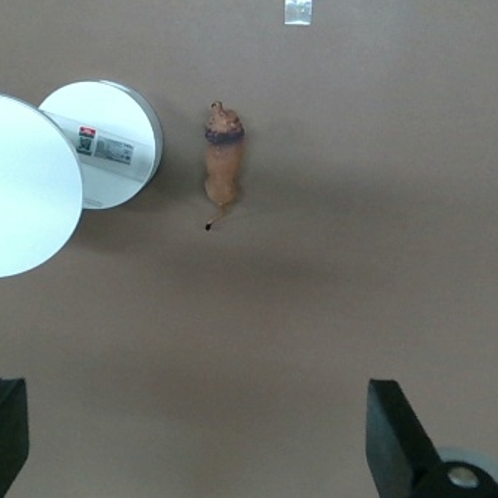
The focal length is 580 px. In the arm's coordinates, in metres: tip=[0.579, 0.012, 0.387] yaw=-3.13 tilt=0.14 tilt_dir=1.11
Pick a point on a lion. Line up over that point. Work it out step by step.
Lion: at (225, 160)
Going straight down, the gripper lands at: (251, 151)
Offset right in the picture ≈ -0.021 m
Offset up in the picture ≈ 0.000 m
Picture right, in the arm's axes = (cos(yaw), sin(yaw)) = (cos(-3.13), sin(-3.13)) = (-1.000, -0.012)
Picture up, in the arm's axes = (-sin(yaw), cos(yaw)) = (0.012, -1.000)
Move = offset right × picture right + offset up × picture up = -0.021 × (-1.000, -0.012) + 0.000 × (0.012, -1.000) = (0.021, 0.000) m
Goal = tip + move = (0.579, 0.012) + (0.021, 0.000) = (0.600, 0.012) m
Length of the move = √(0.021² + 0.000²) = 0.021 m
Already lined up (within 0.02 m)? 0.021 ≥ 0.02, so no
